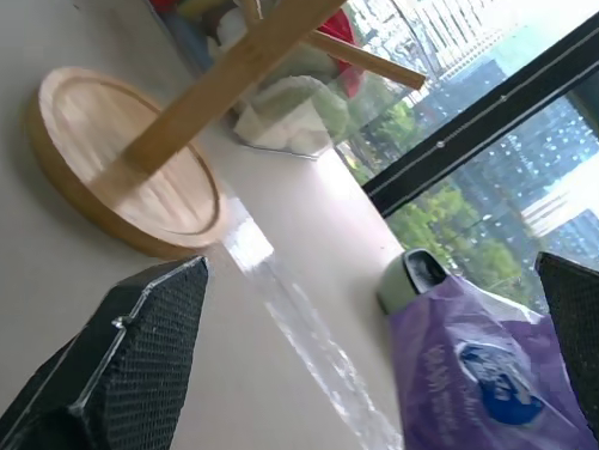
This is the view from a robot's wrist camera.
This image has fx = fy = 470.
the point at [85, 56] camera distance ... 32.3cm
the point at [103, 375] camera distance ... 6.2cm
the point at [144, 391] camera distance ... 7.2cm
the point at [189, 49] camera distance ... 45.4cm
